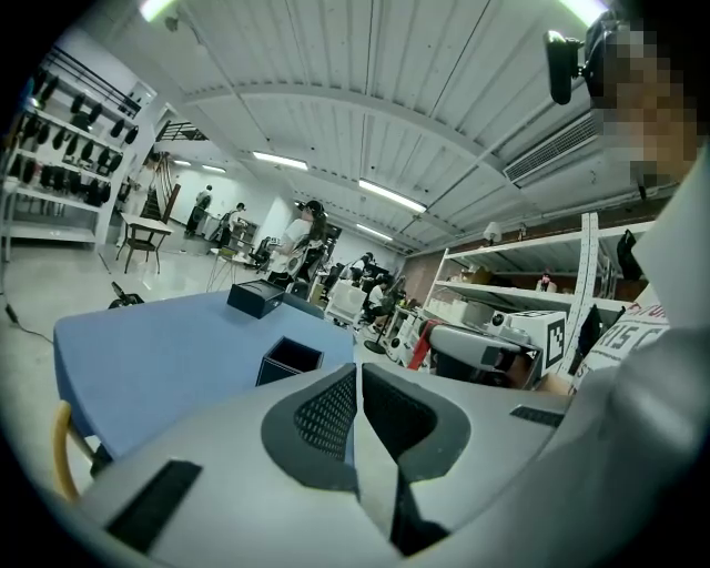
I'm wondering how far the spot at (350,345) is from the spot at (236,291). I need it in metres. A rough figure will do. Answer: 0.48 m
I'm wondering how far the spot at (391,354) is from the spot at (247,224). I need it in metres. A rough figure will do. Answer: 4.78 m
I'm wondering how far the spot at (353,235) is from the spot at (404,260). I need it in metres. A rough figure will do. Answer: 1.64 m
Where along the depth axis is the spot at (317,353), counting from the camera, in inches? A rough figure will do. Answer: 12 in
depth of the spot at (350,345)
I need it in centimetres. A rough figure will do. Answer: 65 cm
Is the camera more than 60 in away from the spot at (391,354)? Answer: yep
